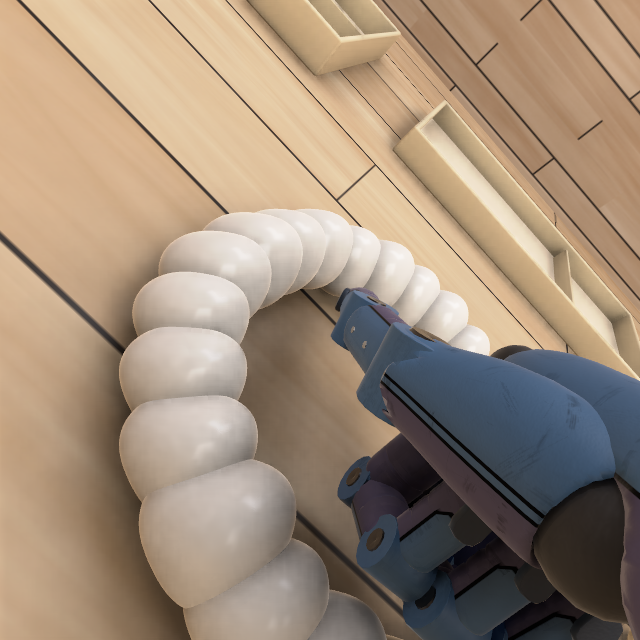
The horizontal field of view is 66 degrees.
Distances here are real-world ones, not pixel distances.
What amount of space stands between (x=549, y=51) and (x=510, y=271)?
712mm

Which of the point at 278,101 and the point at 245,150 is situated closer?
the point at 245,150

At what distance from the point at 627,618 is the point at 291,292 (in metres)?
0.152

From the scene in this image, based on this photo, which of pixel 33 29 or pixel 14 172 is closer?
pixel 14 172

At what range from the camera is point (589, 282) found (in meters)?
0.555

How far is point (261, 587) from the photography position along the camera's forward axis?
0.108 metres

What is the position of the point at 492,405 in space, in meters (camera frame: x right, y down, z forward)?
(0.032, 0.016, 0.092)

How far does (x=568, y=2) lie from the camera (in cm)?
86.5

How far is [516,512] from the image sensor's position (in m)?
0.082

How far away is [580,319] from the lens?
422 millimetres

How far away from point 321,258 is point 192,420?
0.327 ft

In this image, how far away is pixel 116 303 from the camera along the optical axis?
158 millimetres

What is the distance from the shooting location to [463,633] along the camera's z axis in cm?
10.9

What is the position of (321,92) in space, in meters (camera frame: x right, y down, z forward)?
(0.001, -0.172, 0.374)

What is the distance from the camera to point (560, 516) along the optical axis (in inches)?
3.04

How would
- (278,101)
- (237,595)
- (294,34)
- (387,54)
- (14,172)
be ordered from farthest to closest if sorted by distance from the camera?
(387,54) → (294,34) → (278,101) → (14,172) → (237,595)

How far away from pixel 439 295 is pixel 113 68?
7.23 inches

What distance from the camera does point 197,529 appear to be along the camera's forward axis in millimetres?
106

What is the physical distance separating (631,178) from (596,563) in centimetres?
109.9

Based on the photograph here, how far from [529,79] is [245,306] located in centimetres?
100.3

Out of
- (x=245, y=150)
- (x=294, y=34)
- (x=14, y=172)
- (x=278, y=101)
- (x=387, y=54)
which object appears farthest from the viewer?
(x=387, y=54)

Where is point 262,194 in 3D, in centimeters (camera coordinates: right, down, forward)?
(-2.9, -6.3, 24.7)

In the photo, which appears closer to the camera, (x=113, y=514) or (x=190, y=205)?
(x=113, y=514)
